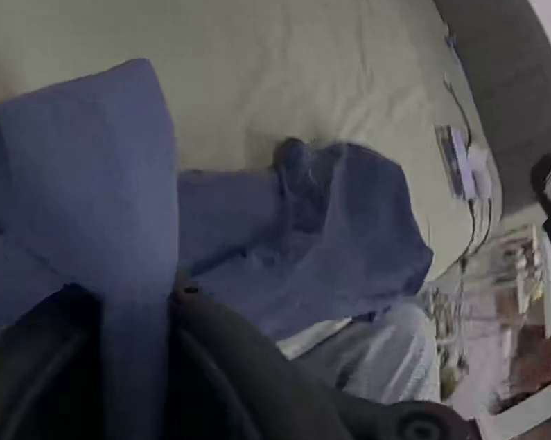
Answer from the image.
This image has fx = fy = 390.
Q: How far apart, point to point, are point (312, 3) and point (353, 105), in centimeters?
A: 15.5 cm
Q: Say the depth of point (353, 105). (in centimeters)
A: 51.3 cm
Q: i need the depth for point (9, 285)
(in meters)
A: 0.171 m
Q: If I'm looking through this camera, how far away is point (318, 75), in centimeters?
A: 46.0 cm
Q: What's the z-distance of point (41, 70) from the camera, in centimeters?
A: 20.6 cm
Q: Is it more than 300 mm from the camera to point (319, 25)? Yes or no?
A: yes
